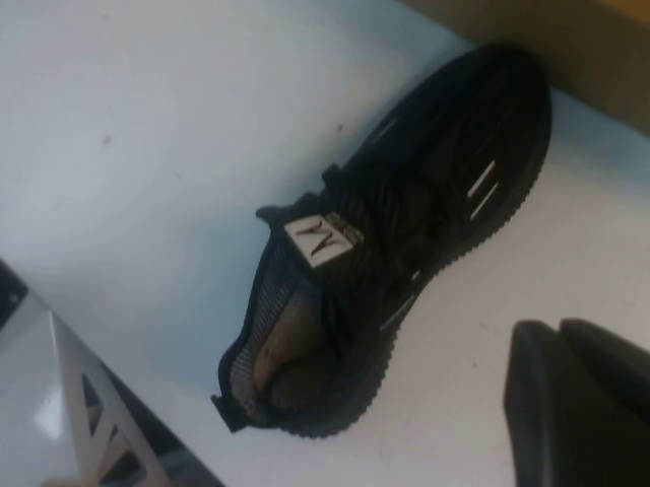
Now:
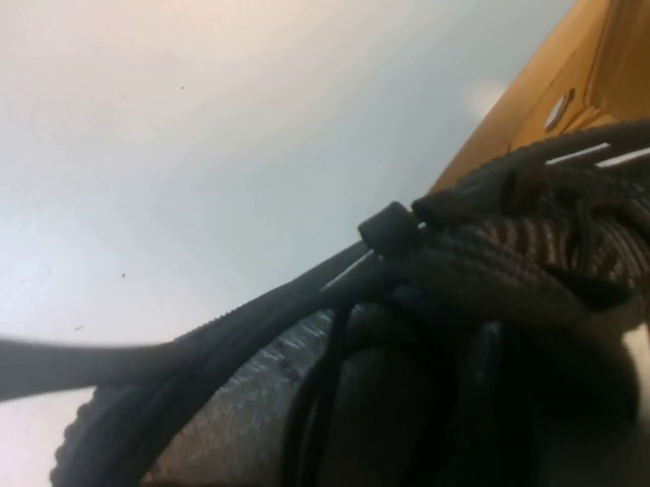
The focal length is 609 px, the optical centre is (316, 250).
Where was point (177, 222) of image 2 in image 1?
out of view
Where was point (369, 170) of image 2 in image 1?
out of view
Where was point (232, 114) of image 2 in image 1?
out of view
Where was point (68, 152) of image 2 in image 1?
out of view
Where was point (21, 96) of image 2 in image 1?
out of view
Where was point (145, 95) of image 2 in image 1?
out of view
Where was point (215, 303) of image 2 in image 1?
out of view
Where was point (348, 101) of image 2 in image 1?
out of view
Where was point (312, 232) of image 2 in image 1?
out of view
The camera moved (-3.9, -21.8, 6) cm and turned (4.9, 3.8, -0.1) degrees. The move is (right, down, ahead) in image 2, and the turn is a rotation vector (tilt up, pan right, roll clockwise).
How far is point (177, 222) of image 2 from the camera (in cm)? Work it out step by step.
In image 1: out of view, so can't triangulate
Estimated depth ~ 46.3 cm
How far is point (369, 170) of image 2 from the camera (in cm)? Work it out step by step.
In image 1: out of view, so can't triangulate
Estimated depth ~ 43.1 cm
